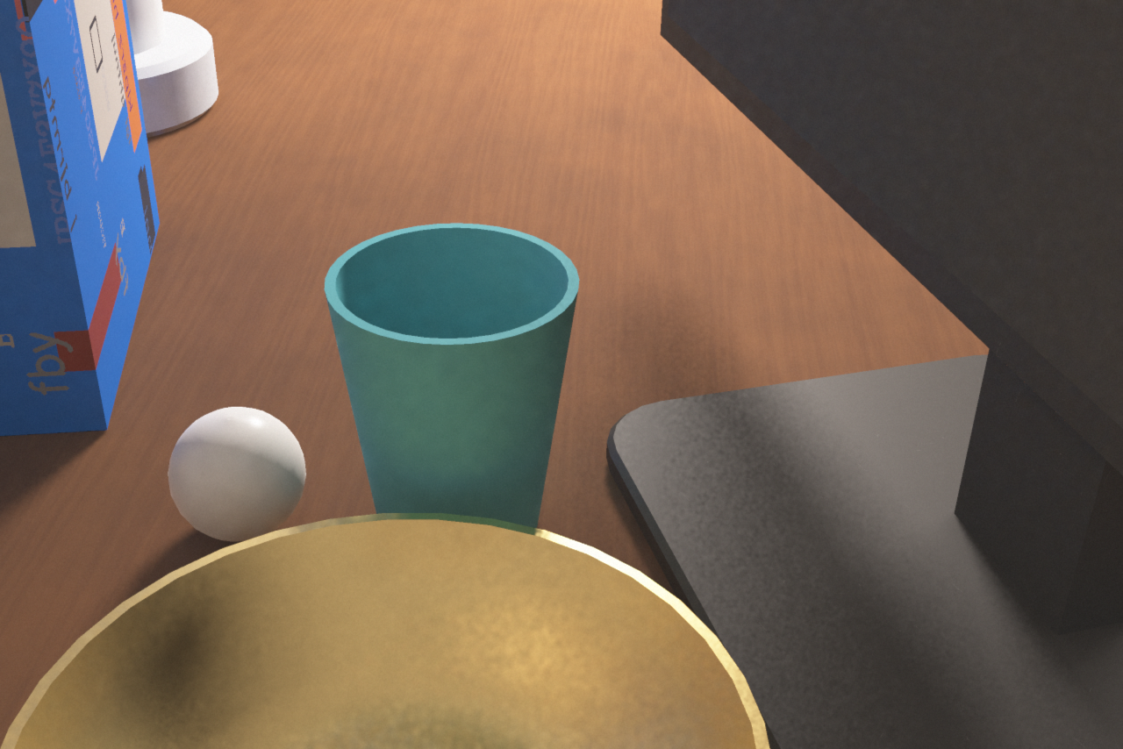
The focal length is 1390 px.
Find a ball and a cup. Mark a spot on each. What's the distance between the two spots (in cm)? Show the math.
Ball: pixel (237, 474), depth ≈ 39.3 cm
Cup: pixel (454, 392), depth ≈ 36.5 cm
Difference across the image ≈ 6.8 cm
Depth difference = 39.3 - 36.5 = 2.8 cm
Distance = √(difference across the image² + depth difference²) = √(6.8² + 2.8²) = 7.4 cm
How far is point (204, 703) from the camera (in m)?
0.34
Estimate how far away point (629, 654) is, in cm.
34.8
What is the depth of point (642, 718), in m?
0.34
